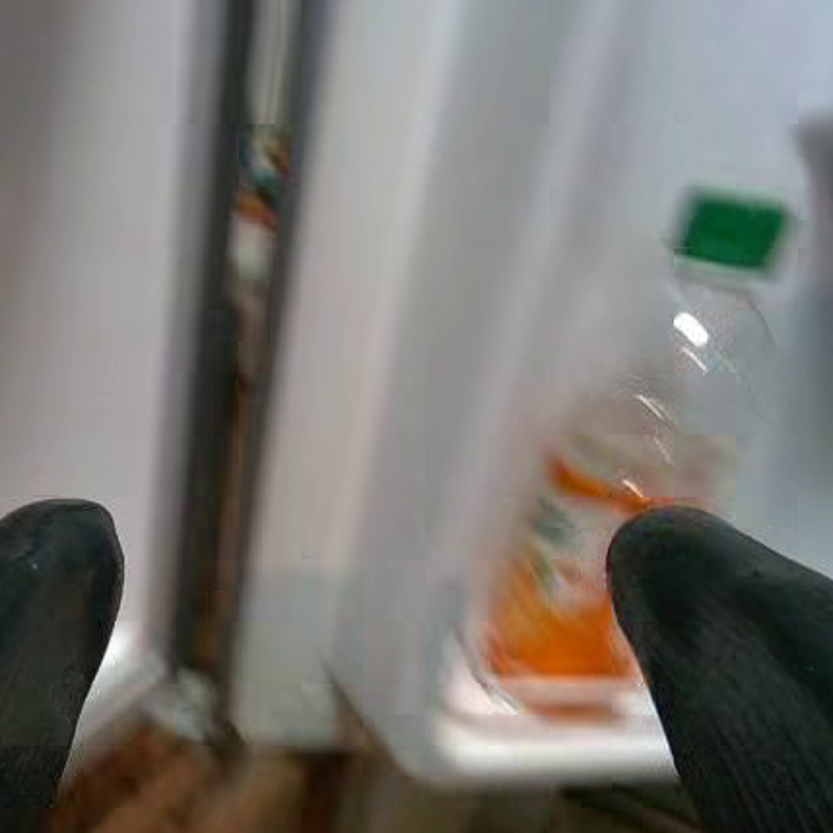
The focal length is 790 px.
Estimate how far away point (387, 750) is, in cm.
27.0
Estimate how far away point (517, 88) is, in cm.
19.9
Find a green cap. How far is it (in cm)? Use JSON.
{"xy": [734, 232], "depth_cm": 24.8}
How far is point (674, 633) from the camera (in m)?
0.086
